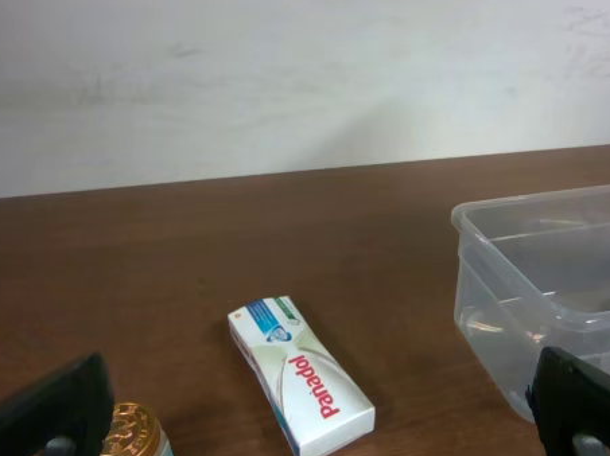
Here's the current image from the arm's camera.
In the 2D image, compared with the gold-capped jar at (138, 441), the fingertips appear higher.
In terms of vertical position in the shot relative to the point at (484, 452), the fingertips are further up.
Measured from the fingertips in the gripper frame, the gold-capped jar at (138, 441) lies 9.2 centimeters to the left, 12.1 centimeters down and 7.3 centimeters forward.
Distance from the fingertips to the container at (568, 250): 33.5 centimeters.
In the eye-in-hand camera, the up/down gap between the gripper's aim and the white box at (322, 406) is 14.3 centimeters down.
